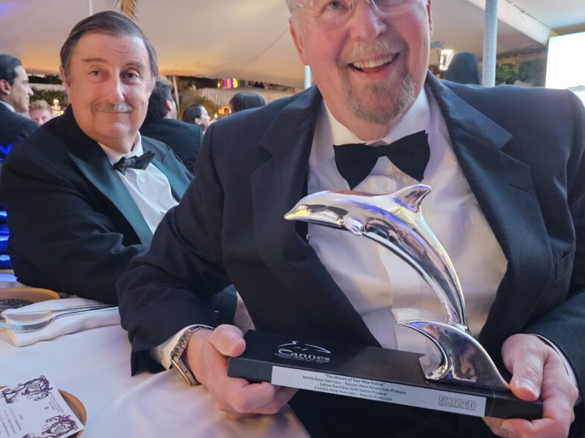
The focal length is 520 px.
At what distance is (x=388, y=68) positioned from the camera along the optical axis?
1053 mm

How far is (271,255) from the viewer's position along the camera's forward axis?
98 centimetres

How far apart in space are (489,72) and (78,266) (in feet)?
17.1

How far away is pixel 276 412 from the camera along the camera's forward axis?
821 millimetres

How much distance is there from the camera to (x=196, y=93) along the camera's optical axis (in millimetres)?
15370

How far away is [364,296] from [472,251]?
229 millimetres

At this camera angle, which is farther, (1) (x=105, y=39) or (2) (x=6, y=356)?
(1) (x=105, y=39)

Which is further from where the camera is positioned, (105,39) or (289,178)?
(105,39)

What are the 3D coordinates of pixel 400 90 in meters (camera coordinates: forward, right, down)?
(1.07, 0.22, -0.27)

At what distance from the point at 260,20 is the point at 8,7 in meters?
4.98

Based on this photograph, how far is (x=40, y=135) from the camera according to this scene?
173 cm

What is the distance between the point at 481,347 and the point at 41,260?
4.13 feet

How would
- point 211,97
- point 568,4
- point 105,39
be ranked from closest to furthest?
1. point 105,39
2. point 568,4
3. point 211,97

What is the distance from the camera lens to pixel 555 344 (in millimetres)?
875

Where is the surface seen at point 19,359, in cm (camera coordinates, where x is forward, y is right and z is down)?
(103, -54, 28)

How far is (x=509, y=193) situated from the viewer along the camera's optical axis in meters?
0.99

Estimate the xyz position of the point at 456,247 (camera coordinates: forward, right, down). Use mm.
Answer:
(1025, 325, 56)

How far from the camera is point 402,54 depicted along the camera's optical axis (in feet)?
3.46

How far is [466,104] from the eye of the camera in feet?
3.72

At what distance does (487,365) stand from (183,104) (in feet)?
50.5

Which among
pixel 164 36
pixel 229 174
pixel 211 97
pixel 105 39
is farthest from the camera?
pixel 211 97

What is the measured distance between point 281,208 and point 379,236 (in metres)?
0.35
